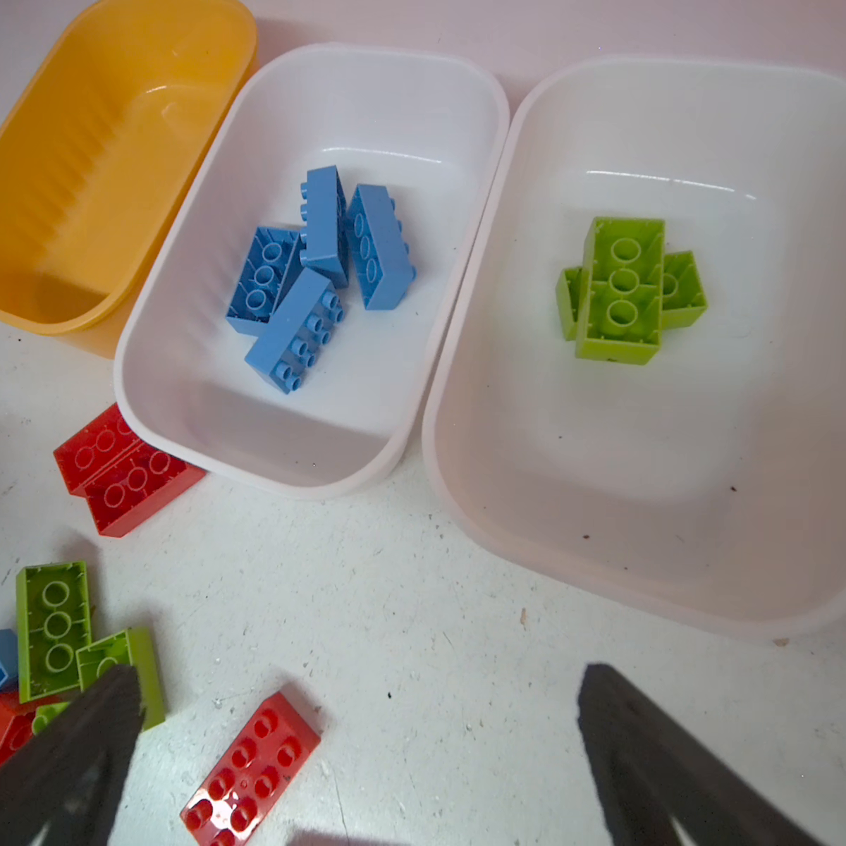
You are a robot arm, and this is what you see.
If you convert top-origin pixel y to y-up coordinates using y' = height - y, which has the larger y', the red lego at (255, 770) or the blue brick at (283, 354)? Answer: The blue brick
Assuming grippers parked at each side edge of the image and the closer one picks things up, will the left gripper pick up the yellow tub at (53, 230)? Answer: Yes
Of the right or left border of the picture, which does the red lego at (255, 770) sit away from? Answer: Right
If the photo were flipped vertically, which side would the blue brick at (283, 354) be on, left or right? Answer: Left
